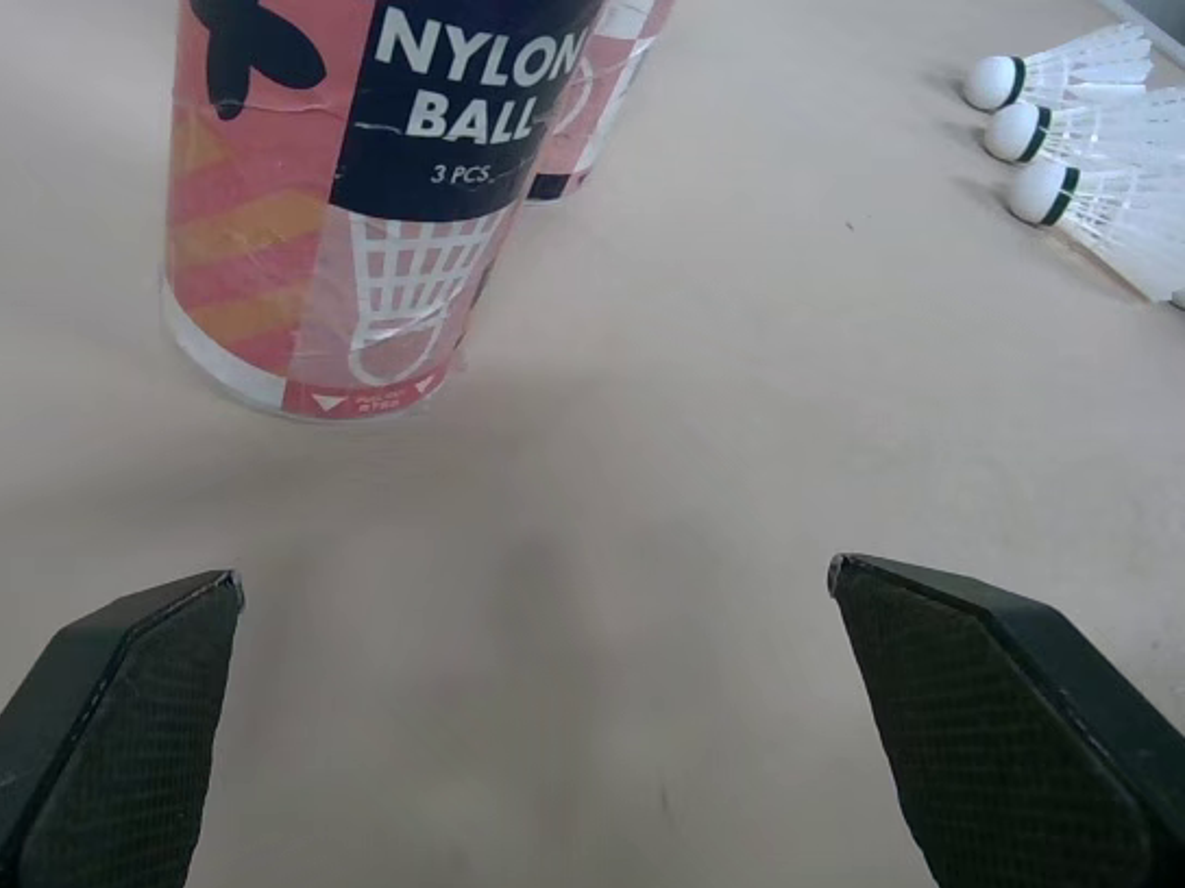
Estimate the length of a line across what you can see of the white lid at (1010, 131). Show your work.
Real size ≈ 2.6 cm
Edge pixels: (1005, 159), (1017, 102)
Size in pixels = √((1017 - 1005)² + (159 - 102)²) = 58 px
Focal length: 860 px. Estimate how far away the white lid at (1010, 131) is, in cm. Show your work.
Distance = focal length × real size / size in pixels = 860 × 2.6 / 58 = 38.6 cm
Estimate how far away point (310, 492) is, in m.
0.17
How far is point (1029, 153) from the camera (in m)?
0.40
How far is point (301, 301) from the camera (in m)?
0.16
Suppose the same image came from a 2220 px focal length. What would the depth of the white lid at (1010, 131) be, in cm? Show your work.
Distance = focal length × real size / size in pixels = 2220 × 2.6 / 58 = 99.5 cm
